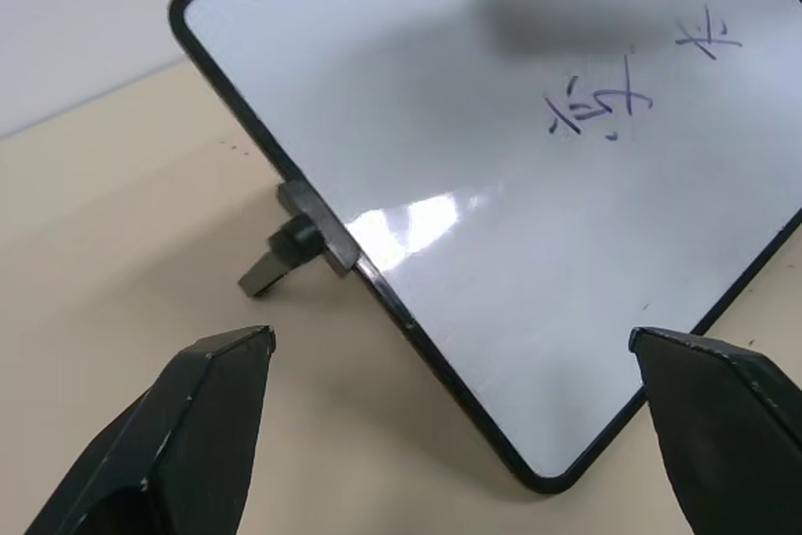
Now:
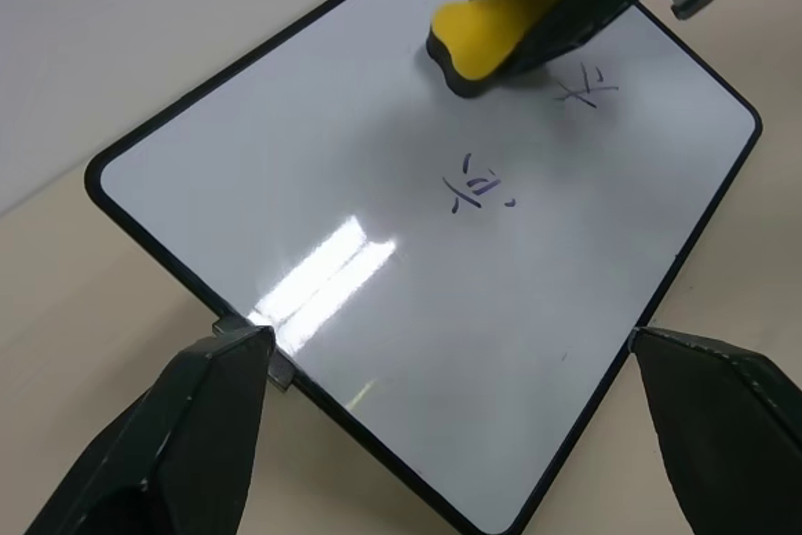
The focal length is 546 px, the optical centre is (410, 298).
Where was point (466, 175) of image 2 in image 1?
[569, 98]
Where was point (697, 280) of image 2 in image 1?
[801, 260]
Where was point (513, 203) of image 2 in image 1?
[615, 137]
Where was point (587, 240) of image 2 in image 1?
[690, 192]
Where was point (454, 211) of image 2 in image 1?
[551, 132]
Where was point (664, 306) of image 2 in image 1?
[759, 281]
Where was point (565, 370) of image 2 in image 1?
[649, 322]
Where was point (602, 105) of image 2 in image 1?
[723, 58]
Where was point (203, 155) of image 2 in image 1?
[298, 13]
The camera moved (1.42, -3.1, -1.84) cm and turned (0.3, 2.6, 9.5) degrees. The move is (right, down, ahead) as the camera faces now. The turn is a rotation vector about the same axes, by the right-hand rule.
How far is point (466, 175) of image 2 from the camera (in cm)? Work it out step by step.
In image 1: (569, 98)
Lens distortion: small
Without the rotation = (569, 98) rotated by (-0.3, -2.6, -9.5) degrees = (508, 82)
Parallax in y = 82 - 175 = -93 px
Pixels from centre = 82 - 298 = -216 px
Depth = (focal length * move down - pixels from centre * move ahead) / parallax = (546 * (-3.1) - (-216) * (-1.84)) / (-93) = (-1692.6 - 397.44) / (-93) = -2090.04 / (-93) = 22.5 cm
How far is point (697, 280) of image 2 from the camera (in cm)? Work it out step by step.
In image 1: (801, 260)
Lens distortion: small
Without the rotation = (801, 260) rotated by (-0.3, -2.6, -9.5) degrees = (754, 204)
Parallax in y = 204 - 280 = -76 px
Pixels from centre = 204 - 298 = -94 px
Depth = (focal length * move down - pixels from centre * move ahead) / parallax = (546 * (-3.1) - (-94) * (-1.84)) / (-76) = (-1692.6 - 172.96) / (-76) = -1865.56 / (-76) = 24.5 cm
